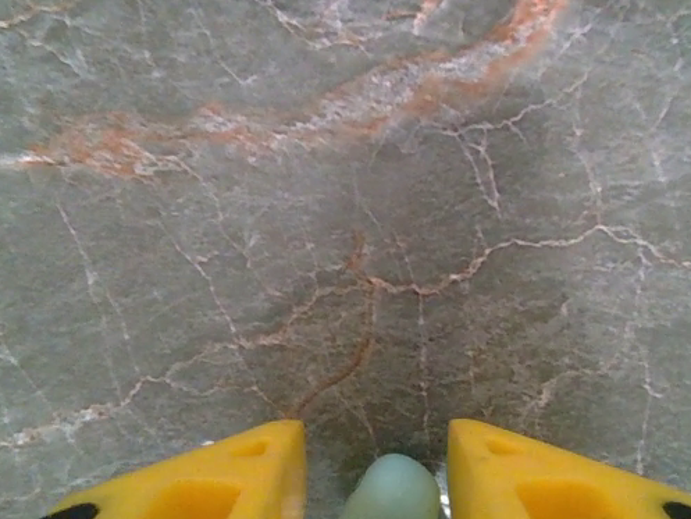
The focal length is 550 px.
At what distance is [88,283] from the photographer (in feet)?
0.332

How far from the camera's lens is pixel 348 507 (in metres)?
0.091

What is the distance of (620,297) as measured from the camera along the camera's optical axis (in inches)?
3.33

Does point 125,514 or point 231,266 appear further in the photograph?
point 231,266

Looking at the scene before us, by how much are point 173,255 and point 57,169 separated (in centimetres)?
2.6

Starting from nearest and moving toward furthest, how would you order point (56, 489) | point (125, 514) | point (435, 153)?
point (125, 514), point (435, 153), point (56, 489)

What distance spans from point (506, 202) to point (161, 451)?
0.078 metres

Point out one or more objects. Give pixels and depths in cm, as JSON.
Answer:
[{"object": "grey veined desk", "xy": [370, 120], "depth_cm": 8.6}]

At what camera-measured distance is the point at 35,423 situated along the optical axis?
10.9cm

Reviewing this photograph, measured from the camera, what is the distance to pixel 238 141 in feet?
0.298

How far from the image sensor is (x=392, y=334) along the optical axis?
0.304ft

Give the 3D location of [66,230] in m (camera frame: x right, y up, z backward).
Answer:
(-0.050, 0.005, -0.100)

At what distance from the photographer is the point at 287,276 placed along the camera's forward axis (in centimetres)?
9.4

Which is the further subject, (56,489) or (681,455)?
(56,489)

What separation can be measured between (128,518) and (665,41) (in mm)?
96

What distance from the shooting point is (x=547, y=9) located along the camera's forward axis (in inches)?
3.08

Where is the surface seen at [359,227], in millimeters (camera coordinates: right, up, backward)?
(2, 5, -90)

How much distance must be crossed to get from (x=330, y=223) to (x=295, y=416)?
1.41 inches
